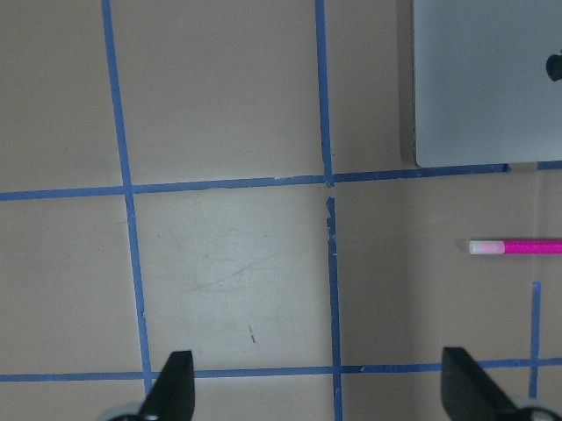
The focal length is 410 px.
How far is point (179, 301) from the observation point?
50.1 centimetres

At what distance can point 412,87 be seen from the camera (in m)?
0.453

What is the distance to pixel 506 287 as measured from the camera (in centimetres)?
48.5

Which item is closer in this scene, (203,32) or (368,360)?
(203,32)

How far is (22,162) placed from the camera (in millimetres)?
484

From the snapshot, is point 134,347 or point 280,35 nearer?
point 280,35

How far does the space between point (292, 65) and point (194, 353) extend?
1.210 feet

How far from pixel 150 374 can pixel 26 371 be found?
163 mm

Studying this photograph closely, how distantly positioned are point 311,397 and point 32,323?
0.366 metres

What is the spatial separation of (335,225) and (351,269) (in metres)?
0.057

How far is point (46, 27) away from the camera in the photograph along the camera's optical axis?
0.460m

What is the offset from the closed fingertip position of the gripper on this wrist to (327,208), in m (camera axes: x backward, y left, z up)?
(-0.316, -0.038, 0.060)

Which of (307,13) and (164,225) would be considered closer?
(307,13)

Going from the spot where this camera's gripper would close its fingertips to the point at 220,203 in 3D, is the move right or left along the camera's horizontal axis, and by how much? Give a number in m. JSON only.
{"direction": "left", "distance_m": 0.088}

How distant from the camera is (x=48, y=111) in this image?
474 mm

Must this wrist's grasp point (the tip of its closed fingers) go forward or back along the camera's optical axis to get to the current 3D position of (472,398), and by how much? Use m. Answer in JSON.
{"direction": "back", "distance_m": 0.039}

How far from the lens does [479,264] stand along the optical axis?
48.2 centimetres

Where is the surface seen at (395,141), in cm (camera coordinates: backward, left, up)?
(-46.2, -12.6, 7.8)

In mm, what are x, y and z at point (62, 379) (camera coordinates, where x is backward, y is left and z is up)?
(-523, 287, -220)

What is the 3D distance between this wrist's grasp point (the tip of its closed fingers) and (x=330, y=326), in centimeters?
35.1

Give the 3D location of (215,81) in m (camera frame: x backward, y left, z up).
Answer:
(-0.461, 0.079, 0.146)

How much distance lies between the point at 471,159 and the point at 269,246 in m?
0.252

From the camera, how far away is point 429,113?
1.484ft

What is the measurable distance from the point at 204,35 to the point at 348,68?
16.5 centimetres

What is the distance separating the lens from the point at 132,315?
1.660 feet
